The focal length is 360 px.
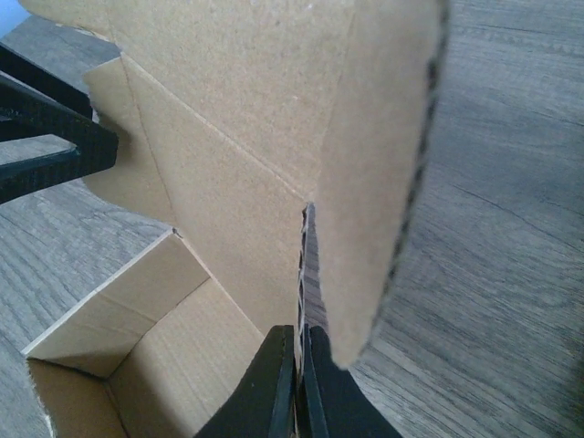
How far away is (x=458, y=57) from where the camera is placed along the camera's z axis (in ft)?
1.01

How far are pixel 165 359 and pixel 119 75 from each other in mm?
175

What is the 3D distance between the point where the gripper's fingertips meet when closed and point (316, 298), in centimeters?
13.7

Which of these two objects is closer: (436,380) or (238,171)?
(238,171)

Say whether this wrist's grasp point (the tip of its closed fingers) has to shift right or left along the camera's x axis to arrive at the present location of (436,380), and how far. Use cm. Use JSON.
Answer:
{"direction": "right", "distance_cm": 8.0}

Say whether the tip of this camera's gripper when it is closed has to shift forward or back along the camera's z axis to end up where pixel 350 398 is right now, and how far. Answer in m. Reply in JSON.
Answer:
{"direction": "back", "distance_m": 0.037}

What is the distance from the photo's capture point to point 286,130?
8.7 centimetres

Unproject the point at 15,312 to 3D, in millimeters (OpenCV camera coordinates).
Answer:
(-208, 71, 267)

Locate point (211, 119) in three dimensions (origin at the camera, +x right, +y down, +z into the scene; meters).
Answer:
(-0.024, -0.031, 0.110)

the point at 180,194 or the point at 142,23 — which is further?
the point at 180,194

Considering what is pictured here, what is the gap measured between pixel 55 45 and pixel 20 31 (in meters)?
0.08

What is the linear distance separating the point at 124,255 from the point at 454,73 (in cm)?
30.9

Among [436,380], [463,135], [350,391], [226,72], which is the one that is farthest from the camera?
[463,135]

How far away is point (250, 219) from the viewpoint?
0.12 meters

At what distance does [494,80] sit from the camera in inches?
11.36

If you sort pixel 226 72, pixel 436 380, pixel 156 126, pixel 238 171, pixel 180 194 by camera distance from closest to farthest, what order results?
1. pixel 226 72
2. pixel 238 171
3. pixel 156 126
4. pixel 180 194
5. pixel 436 380

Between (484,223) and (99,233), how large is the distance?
289 mm

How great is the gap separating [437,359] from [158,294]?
0.564 feet

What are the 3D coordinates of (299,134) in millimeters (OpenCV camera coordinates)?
(2, -20, 85)

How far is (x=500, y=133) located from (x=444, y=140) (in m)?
0.04

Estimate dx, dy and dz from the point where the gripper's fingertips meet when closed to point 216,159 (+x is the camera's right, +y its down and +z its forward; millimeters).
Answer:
(-26, -55, 25)

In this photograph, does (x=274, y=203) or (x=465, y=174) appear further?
(x=465, y=174)

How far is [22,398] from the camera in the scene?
0.771ft

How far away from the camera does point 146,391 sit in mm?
223

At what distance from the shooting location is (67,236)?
29.2 centimetres

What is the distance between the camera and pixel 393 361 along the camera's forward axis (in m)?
0.21

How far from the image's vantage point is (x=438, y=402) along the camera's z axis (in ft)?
0.63
